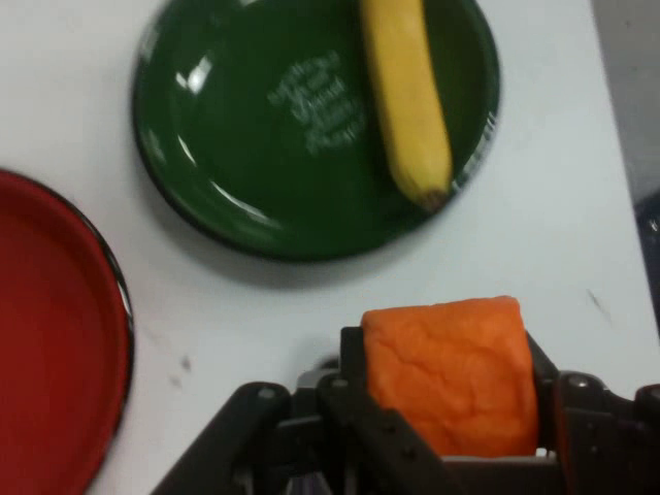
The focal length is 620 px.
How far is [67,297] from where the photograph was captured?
0.374 m

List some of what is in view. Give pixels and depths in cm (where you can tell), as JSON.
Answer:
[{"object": "green plate", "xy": [238, 134], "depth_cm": 39.7}, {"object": "red plate", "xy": [53, 339], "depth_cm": 37.2}, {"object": "banana", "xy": [404, 98], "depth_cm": 35.7}, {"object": "orange chunk", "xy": [451, 373]}]

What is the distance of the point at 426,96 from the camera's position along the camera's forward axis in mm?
358

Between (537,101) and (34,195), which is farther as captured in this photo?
(537,101)

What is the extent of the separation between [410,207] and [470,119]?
0.064 m

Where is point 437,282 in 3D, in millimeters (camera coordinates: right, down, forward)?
(65, 21, 378)

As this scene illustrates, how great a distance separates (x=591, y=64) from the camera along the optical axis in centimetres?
40.6

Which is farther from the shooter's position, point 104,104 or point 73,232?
point 104,104

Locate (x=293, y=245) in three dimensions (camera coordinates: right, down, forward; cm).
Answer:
(-2.2, -0.1, 36.3)

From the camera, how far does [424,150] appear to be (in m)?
0.349

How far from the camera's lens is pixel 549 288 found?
14.72 inches

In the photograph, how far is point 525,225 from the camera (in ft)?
1.258

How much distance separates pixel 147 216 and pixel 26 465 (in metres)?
0.159

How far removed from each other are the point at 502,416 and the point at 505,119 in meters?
0.293

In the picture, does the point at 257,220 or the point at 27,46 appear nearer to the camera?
the point at 257,220

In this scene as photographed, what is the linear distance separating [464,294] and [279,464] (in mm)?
265

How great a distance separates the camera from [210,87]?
0.405 metres

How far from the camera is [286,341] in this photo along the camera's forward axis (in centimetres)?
37.3
